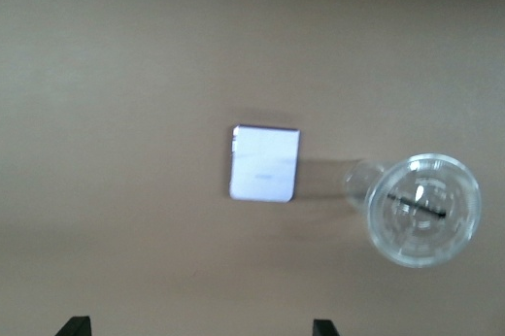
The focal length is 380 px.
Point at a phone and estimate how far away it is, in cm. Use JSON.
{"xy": [263, 170], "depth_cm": 45.3}
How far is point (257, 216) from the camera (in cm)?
47.0
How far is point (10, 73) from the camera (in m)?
0.439
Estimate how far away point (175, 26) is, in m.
0.431
